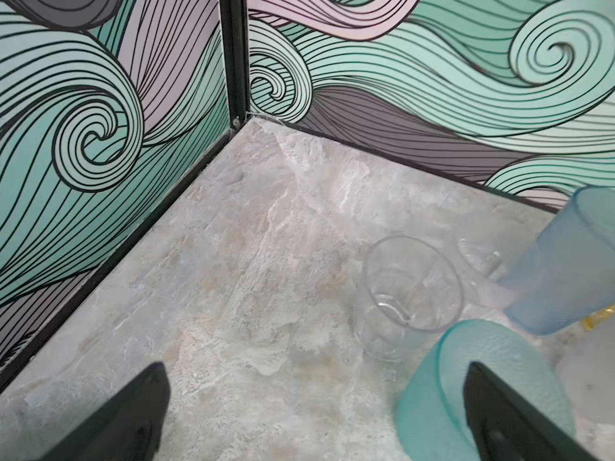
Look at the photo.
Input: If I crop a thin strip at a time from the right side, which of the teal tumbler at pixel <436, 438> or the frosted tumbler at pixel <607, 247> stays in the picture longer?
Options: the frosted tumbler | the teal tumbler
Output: the teal tumbler
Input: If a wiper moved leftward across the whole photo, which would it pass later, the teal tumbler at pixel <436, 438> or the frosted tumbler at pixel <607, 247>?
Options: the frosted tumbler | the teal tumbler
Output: the teal tumbler
